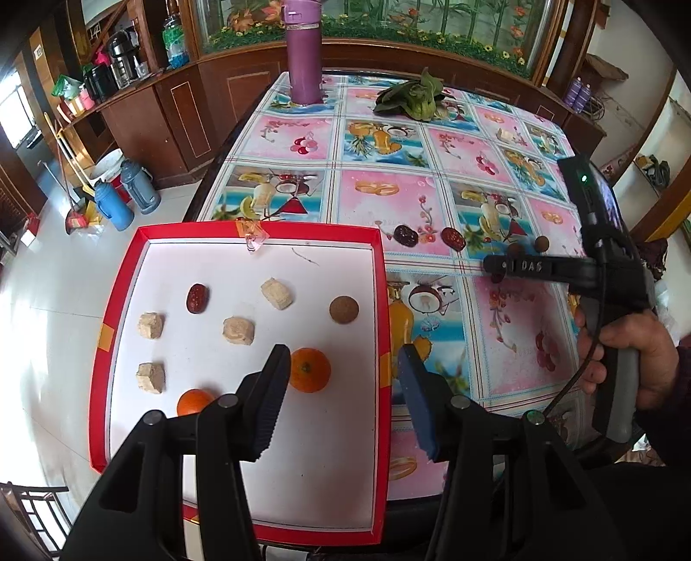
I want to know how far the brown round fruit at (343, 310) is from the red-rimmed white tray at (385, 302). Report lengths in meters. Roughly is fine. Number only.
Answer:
0.03
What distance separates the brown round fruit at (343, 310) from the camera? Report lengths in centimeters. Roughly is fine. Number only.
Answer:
21
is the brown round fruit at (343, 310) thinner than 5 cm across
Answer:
yes
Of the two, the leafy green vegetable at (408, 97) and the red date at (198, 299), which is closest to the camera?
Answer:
red date
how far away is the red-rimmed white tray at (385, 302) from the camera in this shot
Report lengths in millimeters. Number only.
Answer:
206
